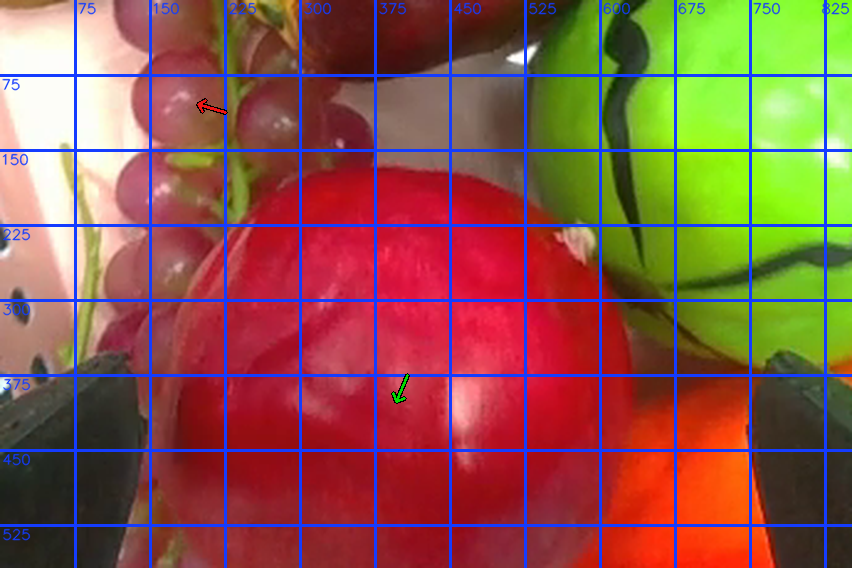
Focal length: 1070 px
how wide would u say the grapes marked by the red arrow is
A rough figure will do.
17 mm.
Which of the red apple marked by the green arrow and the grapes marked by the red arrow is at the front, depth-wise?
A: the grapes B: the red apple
B
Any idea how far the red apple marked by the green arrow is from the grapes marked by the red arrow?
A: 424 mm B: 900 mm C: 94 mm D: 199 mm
C
